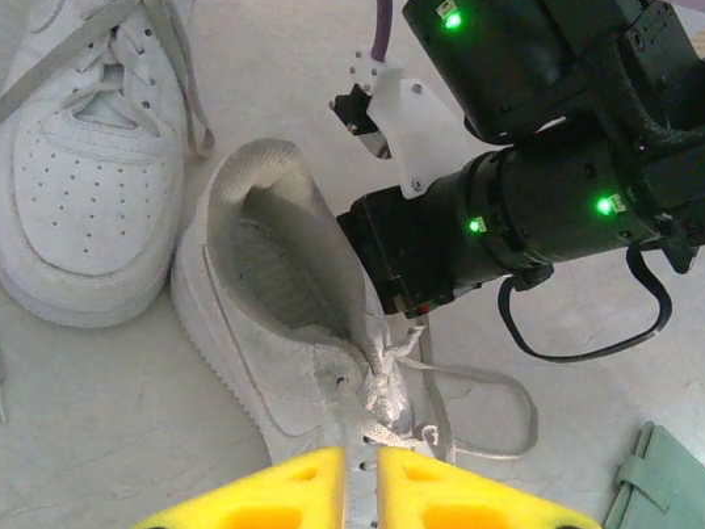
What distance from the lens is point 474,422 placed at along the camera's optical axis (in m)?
0.341

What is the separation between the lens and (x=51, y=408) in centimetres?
24.7

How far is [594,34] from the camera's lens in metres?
0.159

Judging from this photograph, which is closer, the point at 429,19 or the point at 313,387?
the point at 429,19

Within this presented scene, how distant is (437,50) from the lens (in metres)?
0.186

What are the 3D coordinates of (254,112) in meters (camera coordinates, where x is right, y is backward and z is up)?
(-0.071, -0.377, 0.110)

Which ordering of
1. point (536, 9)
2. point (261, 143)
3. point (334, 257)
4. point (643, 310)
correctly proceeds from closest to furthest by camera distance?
point (536, 9)
point (261, 143)
point (334, 257)
point (643, 310)

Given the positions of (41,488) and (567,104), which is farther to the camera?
(41,488)

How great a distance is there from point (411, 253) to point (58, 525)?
204 millimetres

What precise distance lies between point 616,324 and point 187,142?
375mm

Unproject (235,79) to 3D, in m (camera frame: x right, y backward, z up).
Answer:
(-0.086, -0.383, 0.136)

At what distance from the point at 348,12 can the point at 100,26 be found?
0.899 feet

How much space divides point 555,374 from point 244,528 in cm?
36.2

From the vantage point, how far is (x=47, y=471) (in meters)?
0.236

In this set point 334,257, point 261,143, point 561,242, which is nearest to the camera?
point 561,242

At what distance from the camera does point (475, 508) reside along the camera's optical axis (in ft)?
0.232

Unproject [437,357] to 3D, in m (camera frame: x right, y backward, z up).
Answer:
(0.059, -0.351, -0.064)

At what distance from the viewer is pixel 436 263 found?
25.2cm

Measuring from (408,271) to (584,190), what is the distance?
9.1 centimetres

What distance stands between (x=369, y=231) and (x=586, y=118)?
0.347 ft

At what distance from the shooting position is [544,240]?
0.667 feet

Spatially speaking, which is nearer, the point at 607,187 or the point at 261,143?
the point at 607,187

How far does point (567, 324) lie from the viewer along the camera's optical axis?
0.416 meters
